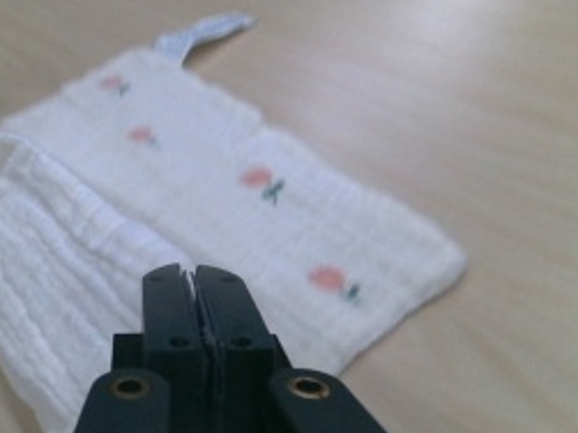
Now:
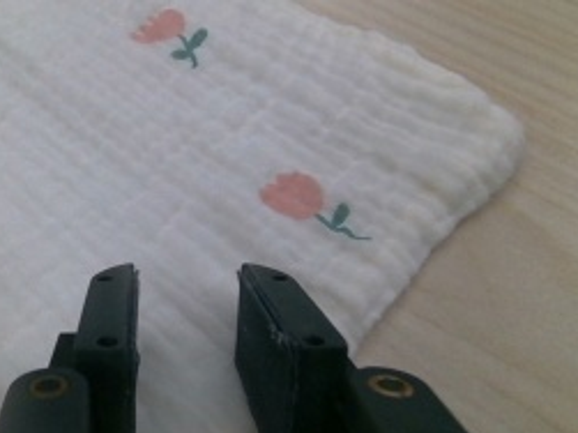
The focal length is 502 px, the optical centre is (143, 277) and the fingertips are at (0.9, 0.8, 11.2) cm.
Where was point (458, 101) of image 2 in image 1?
[429, 238]
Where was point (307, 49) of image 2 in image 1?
[345, 199]
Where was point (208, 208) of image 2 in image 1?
[275, 280]
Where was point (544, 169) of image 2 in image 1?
[476, 281]
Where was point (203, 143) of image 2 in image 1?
[276, 246]
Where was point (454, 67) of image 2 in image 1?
[429, 221]
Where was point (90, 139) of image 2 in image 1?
[209, 236]
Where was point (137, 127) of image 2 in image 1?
[237, 233]
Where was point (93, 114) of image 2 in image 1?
[212, 222]
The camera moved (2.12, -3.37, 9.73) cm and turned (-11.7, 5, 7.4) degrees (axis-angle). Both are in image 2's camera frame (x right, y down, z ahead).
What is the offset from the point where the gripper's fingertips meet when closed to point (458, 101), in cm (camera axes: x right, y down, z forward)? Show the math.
Match in image 1: (429, 238)
Lens distortion: small
Without the rotation = (429, 238) rotated by (11.7, -5, -7.4) degrees = (371, 102)
Parallax in x = 371 - 458 = -87 px
Pixels from centre = 371 - 143 = 228 px
Depth = (focal length * move right - pixels from centre * move ahead) / parallax = (502 * 2.12 - 228 * 9.73) / (-87) = (1064.24 - 2218.44) / (-87) = -1154.2 / (-87) = 13.3 cm
Right of the camera ≈ 8.5 cm
Down from the camera ≈ -4.7 cm
From the fingertips = (right, down, depth) - fingertips = (8.5, -4.7, 13.3) - (0.9, 0.8, 11.2) = (7.6, -5.5, 2.1) cm
Between the fingers? no
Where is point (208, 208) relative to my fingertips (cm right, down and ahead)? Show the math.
Match in image 1: (275, 280)
Lens distortion: small
Without the rotation = (275, 280) rotated by (11.7, -5, -7.4) degrees = (224, 163)
Parallax in y = 163 - 208 = -45 px
Pixels from centre = 163 - 277 = -114 px
Depth = (focal length * move down - pixels from centre * move ahead) / parallax = (502 * (-3.37) - (-114) * 9.73) / (-45) = (-1691.74 - (-1109.22)) / (-45) = -582.52 / (-45) = 12.9 cm
Right of the camera = (x - centre x) * depth / focal length = (208 - 143) * 12.9 / 502 = 1.7 cm
Down from the camera = (y - centre y) * depth / focal length = (208 - 277) * 12.9 / 502 = -1.8 cm
From the fingertips = (right, down, depth) - fingertips = (1.7, -1.8, 12.9) - (0.9, 0.8, 11.2) = (0.8, -2.6, 1.7) cm
Between the fingers? no
